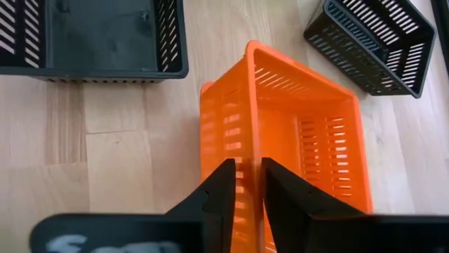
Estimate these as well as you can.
Answer: to be horizontally centred in the photo, the black basket at (x=372, y=34) moves left.
From the orange basket at (x=281, y=115), the jaws are off to the left as seen in the photo.
In image terms, the vertical direction the black basket at (x=372, y=34) must move to reach the orange basket at (x=281, y=115) is down.
